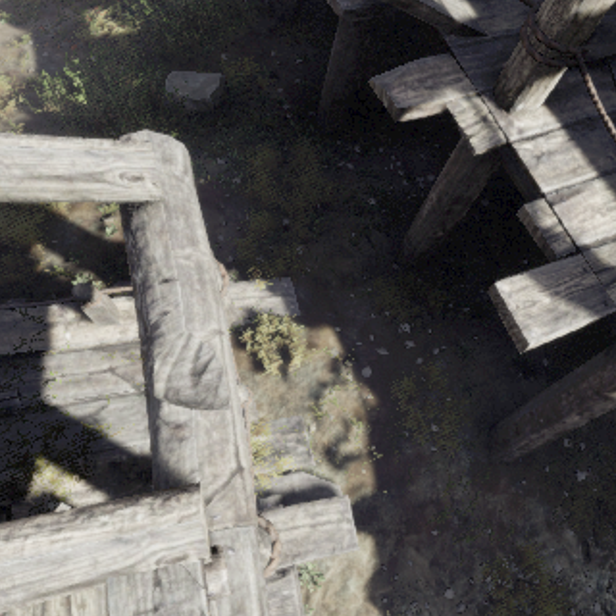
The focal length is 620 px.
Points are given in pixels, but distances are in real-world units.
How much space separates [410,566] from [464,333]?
2483 mm

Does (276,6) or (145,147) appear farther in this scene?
(276,6)

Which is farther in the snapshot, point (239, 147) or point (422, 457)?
point (239, 147)

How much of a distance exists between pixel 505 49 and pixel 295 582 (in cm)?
496

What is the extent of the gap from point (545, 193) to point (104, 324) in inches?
170

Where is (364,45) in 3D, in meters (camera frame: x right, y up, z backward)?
(0.67, 2.95, -6.85)

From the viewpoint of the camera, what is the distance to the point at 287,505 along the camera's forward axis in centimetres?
590

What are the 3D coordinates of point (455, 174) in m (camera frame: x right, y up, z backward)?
(1.41, 1.26, -5.66)

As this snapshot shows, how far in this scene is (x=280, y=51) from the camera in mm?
9070

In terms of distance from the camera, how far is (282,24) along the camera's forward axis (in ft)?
30.0

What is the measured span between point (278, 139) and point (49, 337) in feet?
12.1

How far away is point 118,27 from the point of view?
8.82m

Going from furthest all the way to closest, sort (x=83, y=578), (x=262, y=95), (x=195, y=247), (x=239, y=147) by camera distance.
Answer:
(x=262, y=95)
(x=239, y=147)
(x=195, y=247)
(x=83, y=578)

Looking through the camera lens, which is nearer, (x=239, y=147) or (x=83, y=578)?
(x=83, y=578)

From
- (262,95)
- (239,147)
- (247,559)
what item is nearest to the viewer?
(247,559)

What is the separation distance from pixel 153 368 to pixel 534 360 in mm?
4406

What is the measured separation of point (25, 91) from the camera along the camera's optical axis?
8434 millimetres

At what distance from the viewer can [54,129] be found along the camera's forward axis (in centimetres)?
815

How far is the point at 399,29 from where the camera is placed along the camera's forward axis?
947 cm

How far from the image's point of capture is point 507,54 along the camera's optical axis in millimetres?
5091

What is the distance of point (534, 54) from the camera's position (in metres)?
4.26

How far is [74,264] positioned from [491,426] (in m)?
4.79

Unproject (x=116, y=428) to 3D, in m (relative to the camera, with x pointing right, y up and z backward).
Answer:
(-1.75, -1.12, -6.07)
